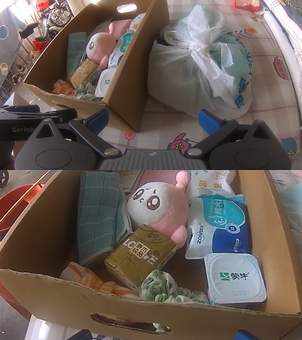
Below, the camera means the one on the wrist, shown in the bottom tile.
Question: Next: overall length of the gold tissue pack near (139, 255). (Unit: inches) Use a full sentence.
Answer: In real life, the gold tissue pack near (139, 255) is about 3 in long.

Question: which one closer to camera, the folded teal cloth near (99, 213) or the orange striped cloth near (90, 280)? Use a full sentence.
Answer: The nearer to the camera, of the folded teal cloth near (99, 213) and the orange striped cloth near (90, 280), is the orange striped cloth.

